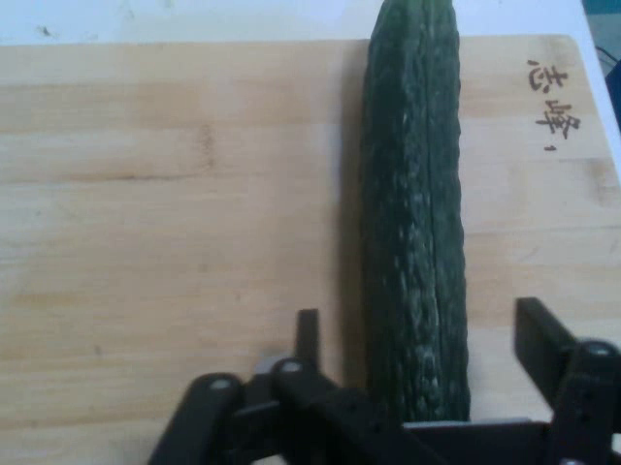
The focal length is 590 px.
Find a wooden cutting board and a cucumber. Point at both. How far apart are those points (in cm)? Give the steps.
Wooden cutting board: pixel (179, 210), depth ≈ 24.1 cm
Cucumber: pixel (412, 262), depth ≈ 20.7 cm
Offset across the image ≈ 9.2 cm
Depth offset = 24.1 - 20.7 = 3.4 cm
Straight-line distance = sqrt(offset across the image^2 + depth offset^2) = sqrt(9.2^2 + 3.4^2) = 9.8 cm
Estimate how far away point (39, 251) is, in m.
0.230
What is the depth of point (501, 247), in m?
0.247
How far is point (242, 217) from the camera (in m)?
0.242
